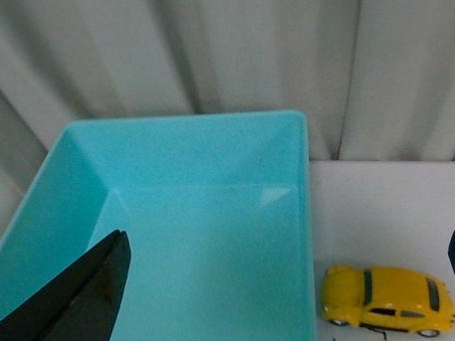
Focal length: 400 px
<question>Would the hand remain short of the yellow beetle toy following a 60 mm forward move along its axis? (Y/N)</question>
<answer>Y</answer>
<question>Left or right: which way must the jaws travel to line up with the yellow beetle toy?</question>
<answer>right</answer>
